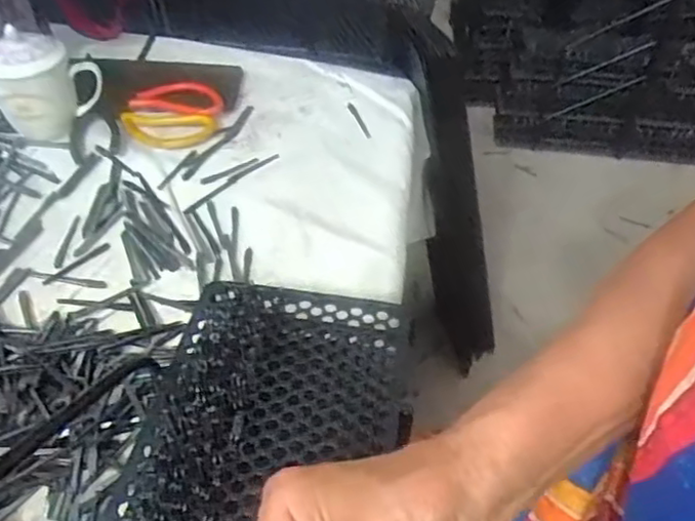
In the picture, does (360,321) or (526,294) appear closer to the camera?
(360,321)

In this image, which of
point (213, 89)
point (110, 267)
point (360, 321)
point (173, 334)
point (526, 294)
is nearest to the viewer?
point (360, 321)

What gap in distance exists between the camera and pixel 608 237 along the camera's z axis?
152.8 cm

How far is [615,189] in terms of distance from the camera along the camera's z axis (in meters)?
1.639

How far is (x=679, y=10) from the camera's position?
1627 mm

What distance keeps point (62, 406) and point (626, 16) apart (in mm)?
1602

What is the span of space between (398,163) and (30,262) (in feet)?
1.218

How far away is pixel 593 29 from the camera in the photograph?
1.640 meters

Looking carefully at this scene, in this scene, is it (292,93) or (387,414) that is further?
(292,93)

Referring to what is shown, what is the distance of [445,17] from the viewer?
92.69 inches

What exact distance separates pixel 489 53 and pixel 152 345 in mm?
1544

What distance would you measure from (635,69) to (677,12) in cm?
15.8

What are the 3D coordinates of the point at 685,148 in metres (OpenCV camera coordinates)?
(0.839, -0.279, 1.682)

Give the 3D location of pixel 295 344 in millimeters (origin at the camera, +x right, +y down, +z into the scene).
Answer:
(-33, 54, 437)

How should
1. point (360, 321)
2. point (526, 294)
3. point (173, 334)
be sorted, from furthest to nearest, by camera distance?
point (526, 294) > point (173, 334) > point (360, 321)

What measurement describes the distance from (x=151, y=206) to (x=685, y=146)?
4.830 ft

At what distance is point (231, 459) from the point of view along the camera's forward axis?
377mm

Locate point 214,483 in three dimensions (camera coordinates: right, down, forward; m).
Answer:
(-0.071, 0.120, 0.364)

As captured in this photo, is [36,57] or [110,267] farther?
[36,57]

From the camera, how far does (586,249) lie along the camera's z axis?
1452 millimetres

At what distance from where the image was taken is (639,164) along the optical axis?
65.91 inches

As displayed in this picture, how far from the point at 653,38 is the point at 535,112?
0.321m

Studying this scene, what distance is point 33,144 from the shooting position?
2.375ft
